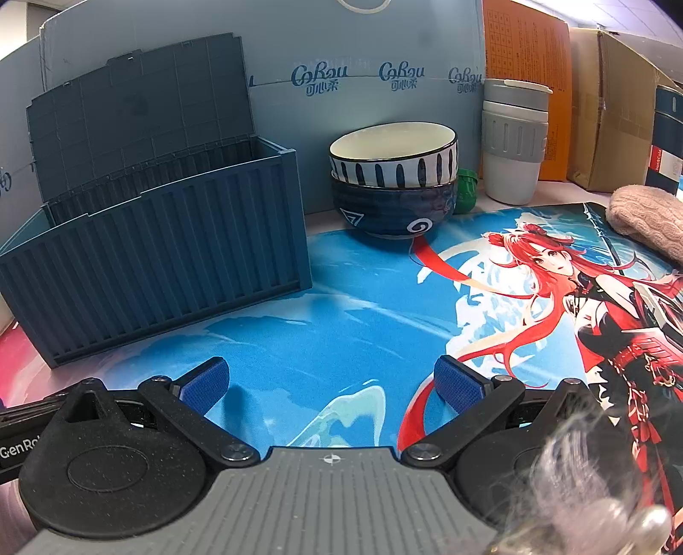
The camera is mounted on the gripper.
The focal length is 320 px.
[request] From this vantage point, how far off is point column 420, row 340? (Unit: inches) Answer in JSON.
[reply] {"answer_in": 6.6}
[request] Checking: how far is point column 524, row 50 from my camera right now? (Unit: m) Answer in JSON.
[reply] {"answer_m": 0.291}
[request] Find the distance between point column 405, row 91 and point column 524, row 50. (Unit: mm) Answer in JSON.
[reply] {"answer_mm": 236}
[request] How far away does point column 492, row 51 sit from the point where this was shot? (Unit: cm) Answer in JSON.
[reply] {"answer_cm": 29.6}
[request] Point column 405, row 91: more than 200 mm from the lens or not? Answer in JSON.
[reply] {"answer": true}
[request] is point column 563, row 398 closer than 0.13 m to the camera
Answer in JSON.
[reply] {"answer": true}
